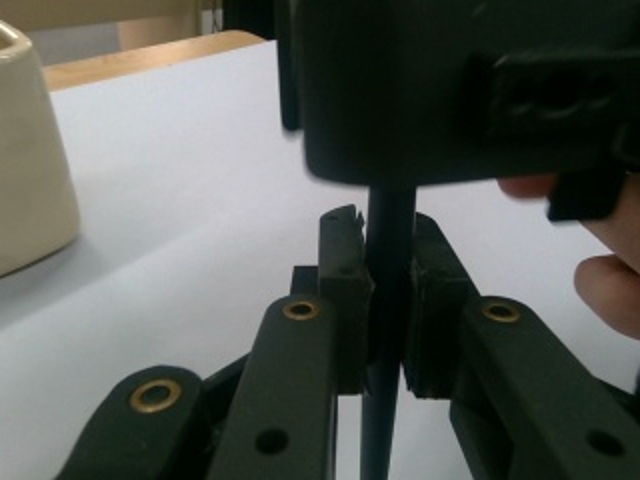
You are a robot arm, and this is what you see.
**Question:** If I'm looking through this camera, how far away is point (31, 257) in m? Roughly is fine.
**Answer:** 0.23 metres.

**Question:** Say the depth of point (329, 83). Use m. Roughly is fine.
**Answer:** 0.06 metres.

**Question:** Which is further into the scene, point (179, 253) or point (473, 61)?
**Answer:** Point (179, 253).

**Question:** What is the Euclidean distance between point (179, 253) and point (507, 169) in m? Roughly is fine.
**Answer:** 0.22 metres.

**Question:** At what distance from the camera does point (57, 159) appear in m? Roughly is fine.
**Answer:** 0.21 metres.

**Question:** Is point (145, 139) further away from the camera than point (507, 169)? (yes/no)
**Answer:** Yes.

